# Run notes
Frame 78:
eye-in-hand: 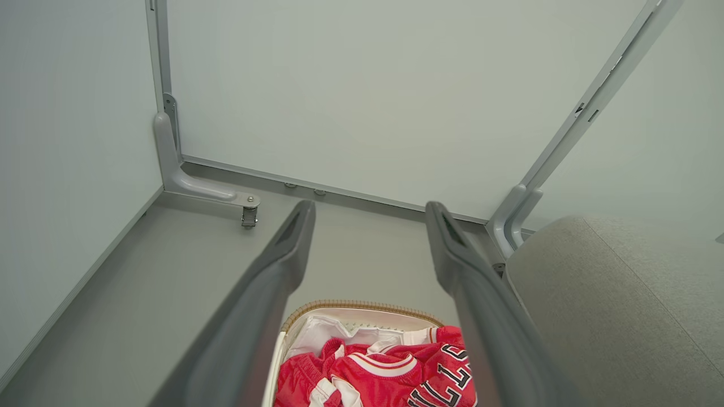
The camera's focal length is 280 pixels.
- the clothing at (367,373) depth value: 42.9 centimetres
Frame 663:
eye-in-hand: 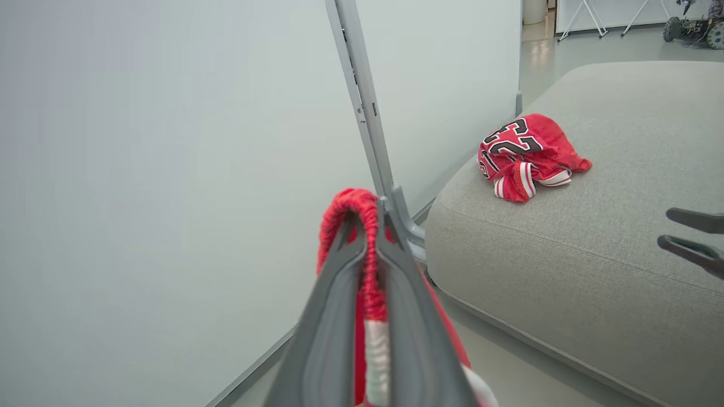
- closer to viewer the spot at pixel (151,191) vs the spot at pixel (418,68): the spot at pixel (151,191)
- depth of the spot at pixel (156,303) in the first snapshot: 50.3 centimetres
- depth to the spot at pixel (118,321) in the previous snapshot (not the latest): 46.0 centimetres
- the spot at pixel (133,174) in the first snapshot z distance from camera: 49.8 centimetres
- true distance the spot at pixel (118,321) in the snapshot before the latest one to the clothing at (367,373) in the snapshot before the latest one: 44.2 centimetres
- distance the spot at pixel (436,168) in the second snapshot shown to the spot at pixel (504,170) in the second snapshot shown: 51.4 centimetres
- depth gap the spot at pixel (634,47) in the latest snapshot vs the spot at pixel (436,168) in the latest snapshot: 156.4 centimetres
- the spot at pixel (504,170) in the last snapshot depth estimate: 49.6 centimetres
